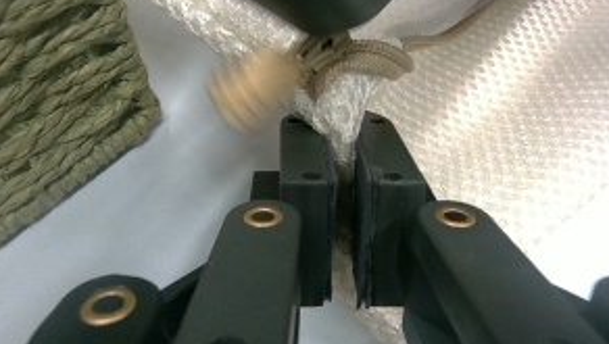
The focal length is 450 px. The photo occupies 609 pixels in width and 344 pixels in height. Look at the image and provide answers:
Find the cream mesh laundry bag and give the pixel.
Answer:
[528,96]

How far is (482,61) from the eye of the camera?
0.432 feet

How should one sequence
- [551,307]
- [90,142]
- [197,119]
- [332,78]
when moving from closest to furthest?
1. [551,307]
2. [332,78]
3. [90,142]
4. [197,119]

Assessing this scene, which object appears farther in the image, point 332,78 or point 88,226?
point 88,226

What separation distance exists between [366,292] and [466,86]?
0.08m

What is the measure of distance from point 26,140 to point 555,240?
129 mm

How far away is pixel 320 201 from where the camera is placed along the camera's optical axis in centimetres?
6.5

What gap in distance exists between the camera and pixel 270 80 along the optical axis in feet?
0.27

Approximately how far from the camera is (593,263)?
0.392 ft

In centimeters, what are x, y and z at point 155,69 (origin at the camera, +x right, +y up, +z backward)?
(-4.7, 3.2, -14.2)

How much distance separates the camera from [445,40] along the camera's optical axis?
0.14 metres

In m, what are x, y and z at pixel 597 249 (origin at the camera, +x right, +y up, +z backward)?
(0.079, -0.021, -0.122)

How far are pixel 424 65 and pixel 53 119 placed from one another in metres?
0.10

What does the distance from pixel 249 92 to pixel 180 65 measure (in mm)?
69

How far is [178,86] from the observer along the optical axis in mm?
140

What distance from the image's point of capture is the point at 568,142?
0.12 m

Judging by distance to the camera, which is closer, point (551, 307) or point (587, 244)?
point (551, 307)

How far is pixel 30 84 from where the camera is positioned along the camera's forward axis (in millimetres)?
91
